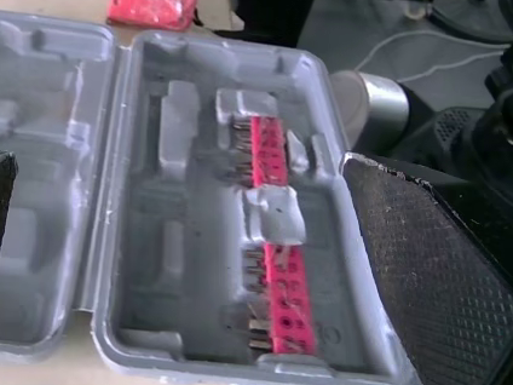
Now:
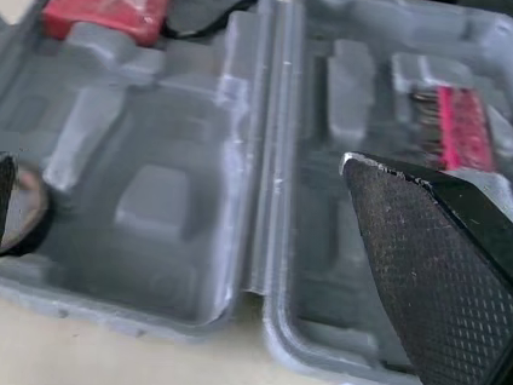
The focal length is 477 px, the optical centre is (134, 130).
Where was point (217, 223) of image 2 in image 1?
[60, 253]
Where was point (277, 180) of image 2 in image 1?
[108, 212]
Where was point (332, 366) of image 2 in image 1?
[143, 363]
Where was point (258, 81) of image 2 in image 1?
[98, 124]
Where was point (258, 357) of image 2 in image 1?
[93, 365]
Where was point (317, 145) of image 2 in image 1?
[151, 176]
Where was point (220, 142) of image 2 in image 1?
[69, 180]
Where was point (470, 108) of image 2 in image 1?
[273, 133]
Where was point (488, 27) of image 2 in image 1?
[295, 62]
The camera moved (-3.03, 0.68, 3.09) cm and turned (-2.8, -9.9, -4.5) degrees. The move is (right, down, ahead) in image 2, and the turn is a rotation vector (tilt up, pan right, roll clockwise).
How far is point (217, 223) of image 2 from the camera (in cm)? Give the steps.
Match in image 1: (60, 253)
Lens distortion: small
With the camera's turn undone = (60, 253) rotated by (2.8, 9.9, 4.5) degrees = (135, 224)
Disparity in x = 135 - 217 = -82 px
Pixels from centre = 135 - 134 = 1 px
Depth = (focal length * move right - pixels from centre * move ahead) / disparity = (477 * (-3.03) - 1 * 3.09) / (-82) = (-1445.31 - 3.09) / (-82) = -1448.4 / (-82) = 17.7 cm
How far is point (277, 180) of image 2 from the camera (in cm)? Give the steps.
Match in image 1: (108, 212)
Lens distortion: small
With the camera's turn undone = (108, 212) rotated by (2.8, 9.9, 4.5) degrees = (185, 189)
Disparity in x = 185 - 277 = -92 px
Pixels from centre = 185 - 134 = 51 px
Depth = (focal length * move right - pixels from centre * move ahead) / disparity = (477 * (-3.03) - 51 * 3.09) / (-92) = (-1445.31 - 157.59) / (-92) = -1602.9 / (-92) = 17.4 cm
